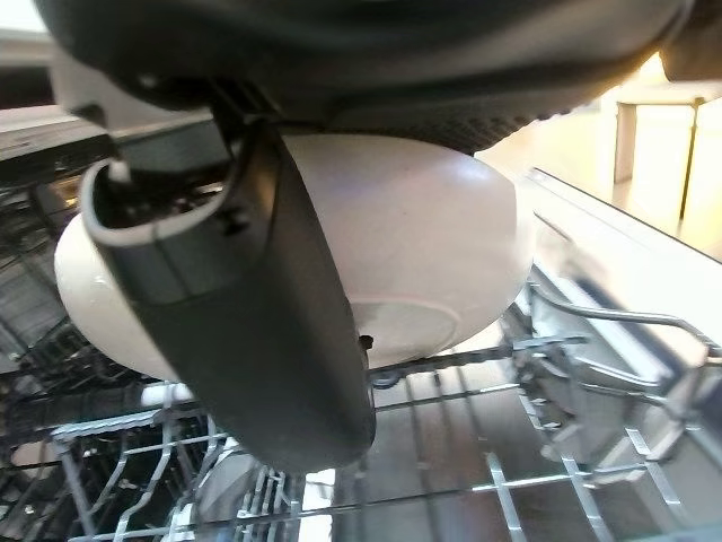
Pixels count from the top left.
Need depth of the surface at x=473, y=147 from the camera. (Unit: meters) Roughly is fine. 0.09 m
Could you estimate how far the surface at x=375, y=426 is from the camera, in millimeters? 107 mm
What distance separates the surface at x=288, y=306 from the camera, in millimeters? 60 mm
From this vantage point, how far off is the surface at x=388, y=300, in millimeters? 104 mm
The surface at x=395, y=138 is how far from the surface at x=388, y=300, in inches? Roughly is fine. 2 in
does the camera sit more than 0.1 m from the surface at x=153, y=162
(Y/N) N
